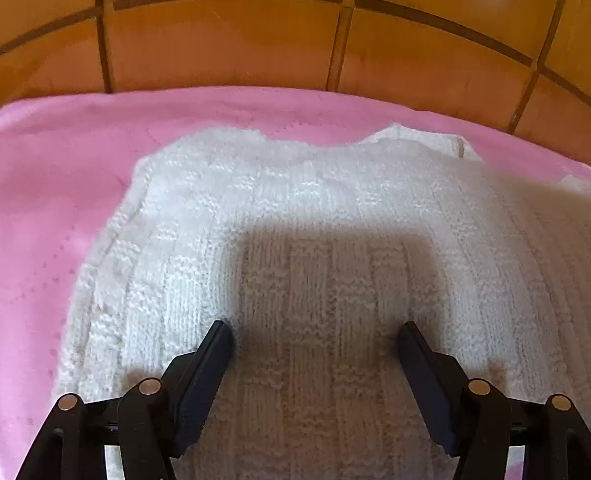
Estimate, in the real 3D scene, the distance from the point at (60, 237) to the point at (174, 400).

~163mm.

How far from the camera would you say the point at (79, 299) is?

~104mm.

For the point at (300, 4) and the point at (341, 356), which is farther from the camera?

The point at (300, 4).

